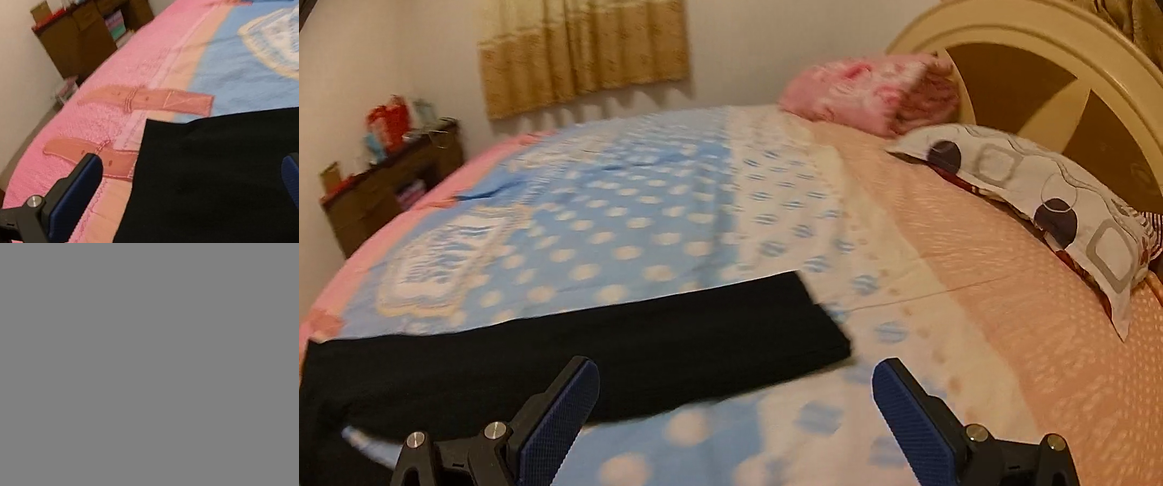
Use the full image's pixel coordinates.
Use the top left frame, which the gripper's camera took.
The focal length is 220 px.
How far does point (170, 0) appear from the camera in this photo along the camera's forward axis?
214.6 centimetres

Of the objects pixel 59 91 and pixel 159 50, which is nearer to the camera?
pixel 159 50

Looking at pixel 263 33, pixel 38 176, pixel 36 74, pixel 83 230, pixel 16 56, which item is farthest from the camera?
pixel 36 74

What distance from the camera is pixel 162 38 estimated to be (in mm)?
471

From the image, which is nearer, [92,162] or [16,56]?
[92,162]

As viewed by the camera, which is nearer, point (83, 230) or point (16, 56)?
point (83, 230)

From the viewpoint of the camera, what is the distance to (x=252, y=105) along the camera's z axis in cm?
26.2

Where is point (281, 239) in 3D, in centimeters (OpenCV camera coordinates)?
(9.8, 9.9, 13.0)

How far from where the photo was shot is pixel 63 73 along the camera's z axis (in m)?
1.960

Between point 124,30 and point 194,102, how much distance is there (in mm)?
1935

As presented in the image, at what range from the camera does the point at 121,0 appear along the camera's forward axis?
1.875m

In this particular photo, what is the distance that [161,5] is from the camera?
223.6 centimetres

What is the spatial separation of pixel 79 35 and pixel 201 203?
5.379ft

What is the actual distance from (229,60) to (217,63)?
0.023 m

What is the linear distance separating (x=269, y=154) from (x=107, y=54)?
177.2 centimetres

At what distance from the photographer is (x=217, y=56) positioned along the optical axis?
1.189 ft

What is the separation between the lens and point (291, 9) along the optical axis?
0.399m

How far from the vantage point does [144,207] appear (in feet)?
0.729

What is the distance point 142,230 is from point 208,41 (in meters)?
0.365

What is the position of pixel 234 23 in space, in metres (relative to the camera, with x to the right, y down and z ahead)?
(0.194, -0.230, 0.438)

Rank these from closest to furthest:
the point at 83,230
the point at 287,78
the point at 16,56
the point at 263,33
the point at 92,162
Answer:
the point at 92,162 < the point at 83,230 < the point at 287,78 < the point at 263,33 < the point at 16,56

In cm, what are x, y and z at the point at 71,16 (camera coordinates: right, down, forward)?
(-62.8, -76.0, 142.8)

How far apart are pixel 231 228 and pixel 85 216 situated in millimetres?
174
